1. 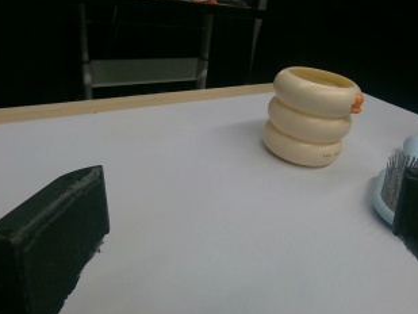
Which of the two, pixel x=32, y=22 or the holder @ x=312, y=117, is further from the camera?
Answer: Pixel x=32, y=22 is the farther one.
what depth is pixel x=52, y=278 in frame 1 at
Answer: 63 mm from the camera.
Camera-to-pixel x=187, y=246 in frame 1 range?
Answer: The camera is 228 mm from pixel x=187, y=246 in frame 1.
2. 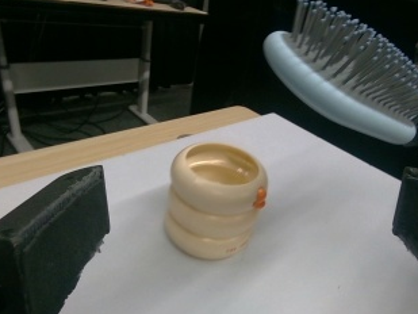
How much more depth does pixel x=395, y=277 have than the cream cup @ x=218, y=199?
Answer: It's 73 mm farther away.
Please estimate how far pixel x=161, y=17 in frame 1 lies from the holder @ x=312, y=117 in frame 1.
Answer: Somewhere around 1627 mm.
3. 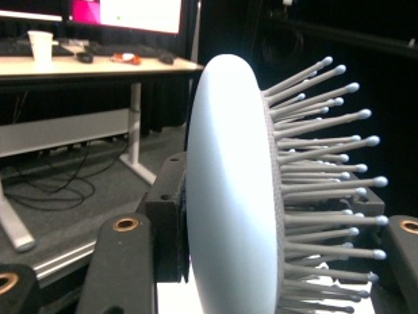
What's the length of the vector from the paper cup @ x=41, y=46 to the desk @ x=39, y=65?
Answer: They're about 96 mm apart.
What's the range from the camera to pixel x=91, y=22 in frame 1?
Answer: 1475 mm from the camera.
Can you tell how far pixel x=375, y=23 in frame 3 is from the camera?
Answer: Maybe 1086 mm.
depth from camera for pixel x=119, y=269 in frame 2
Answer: I'd estimate 295 mm.
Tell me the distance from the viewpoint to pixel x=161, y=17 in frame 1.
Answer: Somewhere near 1703 mm.
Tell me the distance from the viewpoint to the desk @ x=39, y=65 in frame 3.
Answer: It's roughly 999 mm from the lens.
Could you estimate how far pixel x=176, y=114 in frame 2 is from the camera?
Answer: About 2104 mm.
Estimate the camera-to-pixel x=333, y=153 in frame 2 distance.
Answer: Estimated at 590 mm.
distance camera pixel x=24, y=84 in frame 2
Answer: Looks like 1476 mm.
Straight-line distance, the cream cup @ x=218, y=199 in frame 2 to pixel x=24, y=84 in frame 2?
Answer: I get 1557 mm.
